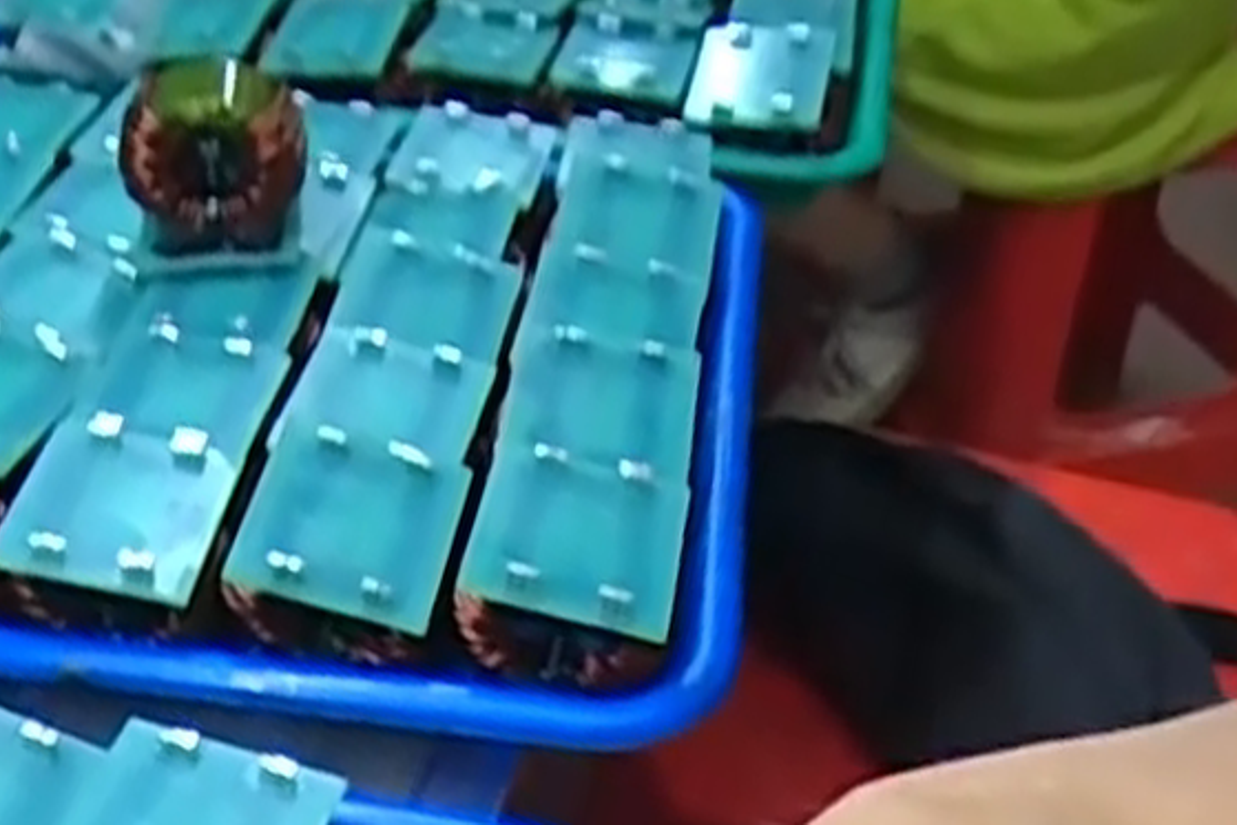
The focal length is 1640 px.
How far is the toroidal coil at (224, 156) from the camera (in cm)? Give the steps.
Opposite edges: (212, 57), (212, 252)
Actual span ≈ 5.4 cm
Span in pixels = 252 − 57 = 195 px
Depth = focal length × actual span ÷ span in pixels = 1640 × 5.4 ÷ 195 = 45.4 cm
